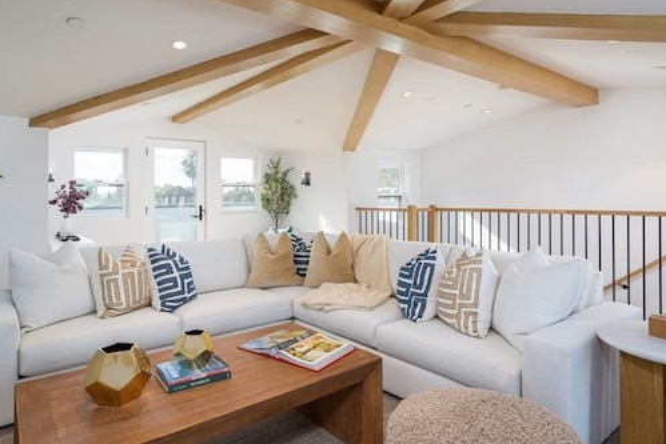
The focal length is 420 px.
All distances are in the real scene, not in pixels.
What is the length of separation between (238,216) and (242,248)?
131 inches

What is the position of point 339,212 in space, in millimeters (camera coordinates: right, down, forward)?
(92, -152, 6518)

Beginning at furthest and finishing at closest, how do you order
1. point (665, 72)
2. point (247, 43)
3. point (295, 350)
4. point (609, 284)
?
point (609, 284) > point (665, 72) > point (247, 43) > point (295, 350)

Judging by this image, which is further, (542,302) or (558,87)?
(558,87)

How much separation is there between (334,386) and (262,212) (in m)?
5.55

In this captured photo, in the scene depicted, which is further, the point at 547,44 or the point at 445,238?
the point at 445,238

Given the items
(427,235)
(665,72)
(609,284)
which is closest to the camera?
(665,72)

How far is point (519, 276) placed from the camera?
2419mm

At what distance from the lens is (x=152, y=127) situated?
5880 mm

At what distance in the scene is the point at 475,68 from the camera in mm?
3872

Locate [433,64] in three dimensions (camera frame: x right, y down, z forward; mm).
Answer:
(950, -1509, 4009)

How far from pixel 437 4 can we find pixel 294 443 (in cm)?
279

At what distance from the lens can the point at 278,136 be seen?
6447 millimetres

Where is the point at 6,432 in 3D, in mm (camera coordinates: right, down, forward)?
(-1765, 1135, 2213)

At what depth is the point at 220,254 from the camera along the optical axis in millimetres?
3556

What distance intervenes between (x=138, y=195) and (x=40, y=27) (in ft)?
11.9

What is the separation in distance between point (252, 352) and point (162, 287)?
1080 millimetres

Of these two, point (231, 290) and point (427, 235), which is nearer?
point (231, 290)

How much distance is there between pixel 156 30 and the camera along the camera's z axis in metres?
2.74

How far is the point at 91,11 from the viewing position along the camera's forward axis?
2359mm

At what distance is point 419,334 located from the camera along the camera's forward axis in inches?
99.7

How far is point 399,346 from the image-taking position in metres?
2.56

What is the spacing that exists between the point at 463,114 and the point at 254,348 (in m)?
4.95
